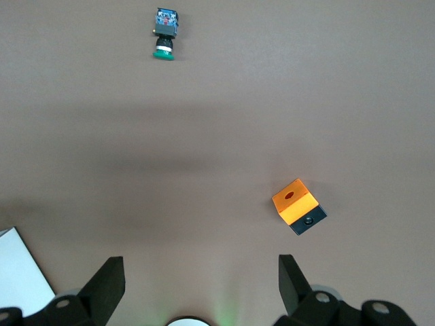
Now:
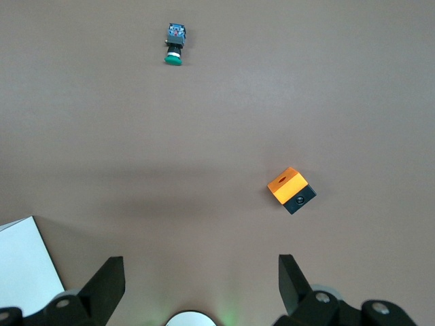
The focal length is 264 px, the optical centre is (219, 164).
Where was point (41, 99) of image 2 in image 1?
[8, 99]
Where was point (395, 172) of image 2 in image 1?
[416, 184]
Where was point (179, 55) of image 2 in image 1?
[171, 48]
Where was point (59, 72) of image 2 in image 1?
[26, 67]
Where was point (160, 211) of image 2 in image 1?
[153, 223]
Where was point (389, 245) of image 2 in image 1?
[399, 258]
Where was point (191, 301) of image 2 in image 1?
[188, 308]
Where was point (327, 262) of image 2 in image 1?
[331, 274]
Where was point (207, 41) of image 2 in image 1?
[205, 29]
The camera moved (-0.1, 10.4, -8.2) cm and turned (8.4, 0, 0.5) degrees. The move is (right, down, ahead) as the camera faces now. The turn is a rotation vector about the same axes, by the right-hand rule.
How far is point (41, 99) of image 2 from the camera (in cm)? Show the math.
Same point in image 1: (8, 99)
Lens distortion: small
Without the rotation = (8, 99) rotated by (-8.4, 0, -0.5) degrees = (13, 141)
Shift in y = 141 - 99 = 42 px
Pixels from centre = 141 - 164 = -23 px
Depth = (focal length × move down - pixels from centre × move ahead) / shift = (264 × 10.4 - (-23) × (-8.2)) / 42 = (2745.6 - 188.6) / 42 = 2557 / 42 = 60.9 cm
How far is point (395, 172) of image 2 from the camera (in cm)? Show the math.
Same point in image 1: (416, 184)
Lens distortion: small
Without the rotation = (416, 184) rotated by (-8.4, 0, -0.5) degrees = (421, 222)
Shift in y = 222 - 172 = 50 px
Pixels from centre = 222 - 164 = 58 px
Depth = (focal length × move down - pixels from centre × move ahead) / shift = (264 × 10.4 - 58 × (-8.2)) / 50 = (2745.6 - (-475.6)) / 50 = 3221.2 / 50 = 64.4 cm
